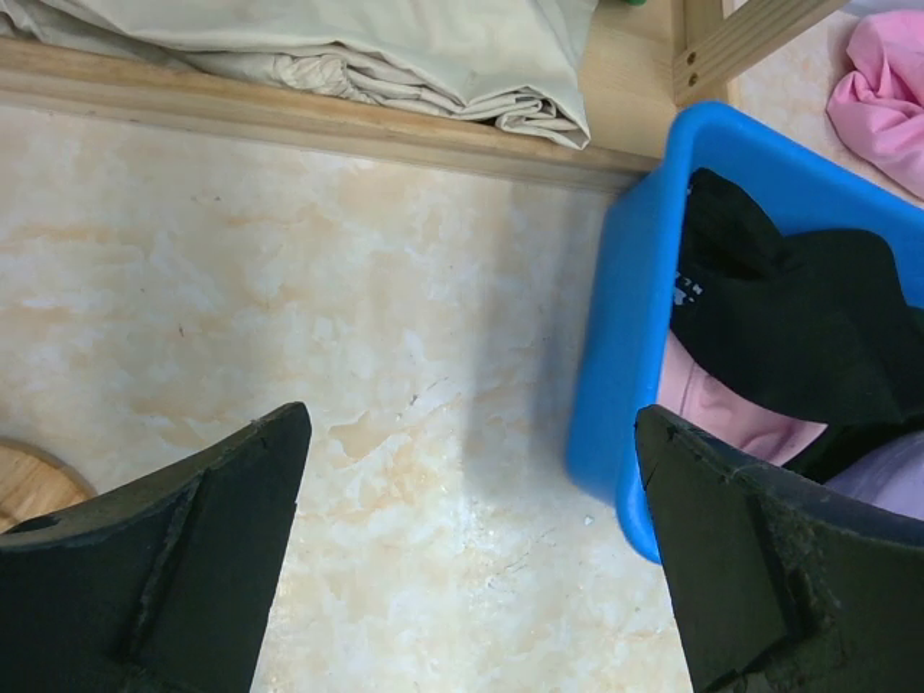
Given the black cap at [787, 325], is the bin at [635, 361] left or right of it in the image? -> left
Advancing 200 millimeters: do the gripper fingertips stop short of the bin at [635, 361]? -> no
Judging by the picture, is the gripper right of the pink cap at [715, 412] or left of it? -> left
